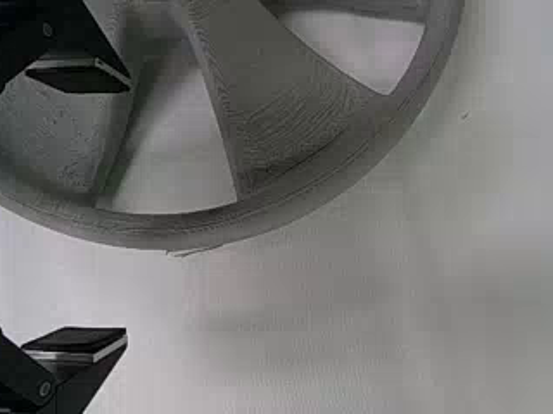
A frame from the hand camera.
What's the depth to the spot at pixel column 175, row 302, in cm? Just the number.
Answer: 20.6
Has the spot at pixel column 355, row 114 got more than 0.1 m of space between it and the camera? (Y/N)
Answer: Y
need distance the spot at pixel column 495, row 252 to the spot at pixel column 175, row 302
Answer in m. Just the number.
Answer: 0.173
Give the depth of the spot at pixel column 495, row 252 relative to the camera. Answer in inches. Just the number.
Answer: 7.5
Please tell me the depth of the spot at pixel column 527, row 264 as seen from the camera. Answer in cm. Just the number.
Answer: 18.7
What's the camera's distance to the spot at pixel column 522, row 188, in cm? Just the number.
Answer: 19.2
